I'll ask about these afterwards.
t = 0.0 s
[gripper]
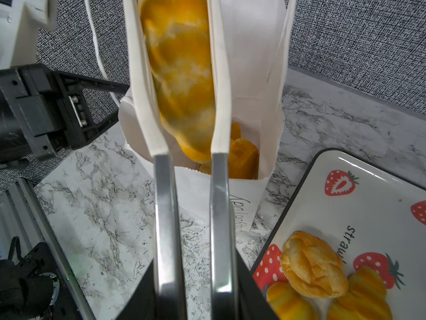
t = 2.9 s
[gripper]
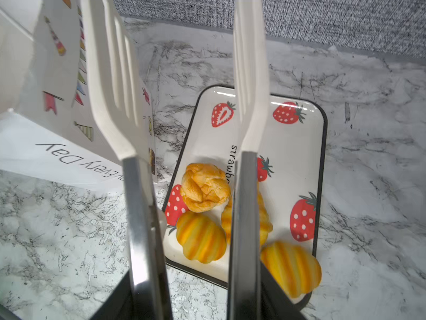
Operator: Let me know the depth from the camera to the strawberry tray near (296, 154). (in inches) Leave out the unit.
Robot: 14.3
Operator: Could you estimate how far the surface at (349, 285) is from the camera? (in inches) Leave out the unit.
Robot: 12.0
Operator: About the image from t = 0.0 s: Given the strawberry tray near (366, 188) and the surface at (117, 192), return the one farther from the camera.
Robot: surface at (117, 192)
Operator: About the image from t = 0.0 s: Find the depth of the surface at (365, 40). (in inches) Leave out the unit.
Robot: 16.3
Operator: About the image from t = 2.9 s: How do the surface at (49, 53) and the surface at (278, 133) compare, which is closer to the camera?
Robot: surface at (49, 53)
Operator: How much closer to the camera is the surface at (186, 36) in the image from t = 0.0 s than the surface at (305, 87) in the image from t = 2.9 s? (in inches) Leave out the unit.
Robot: 12.3
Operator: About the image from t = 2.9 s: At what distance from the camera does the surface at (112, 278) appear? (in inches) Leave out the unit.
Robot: 12.5
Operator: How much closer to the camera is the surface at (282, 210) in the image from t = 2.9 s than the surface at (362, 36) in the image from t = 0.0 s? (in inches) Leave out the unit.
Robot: 3.0
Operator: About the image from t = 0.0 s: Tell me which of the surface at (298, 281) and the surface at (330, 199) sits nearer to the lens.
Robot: surface at (298, 281)
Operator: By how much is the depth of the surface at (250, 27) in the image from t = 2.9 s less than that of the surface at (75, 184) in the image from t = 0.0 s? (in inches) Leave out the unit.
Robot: 14.5
